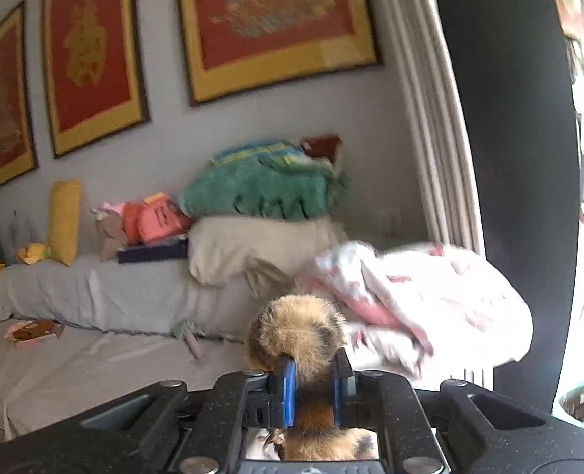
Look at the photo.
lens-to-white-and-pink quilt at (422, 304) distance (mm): 573
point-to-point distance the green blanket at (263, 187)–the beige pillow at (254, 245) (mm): 161
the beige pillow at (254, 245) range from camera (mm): 1039
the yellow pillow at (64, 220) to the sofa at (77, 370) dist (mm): 796
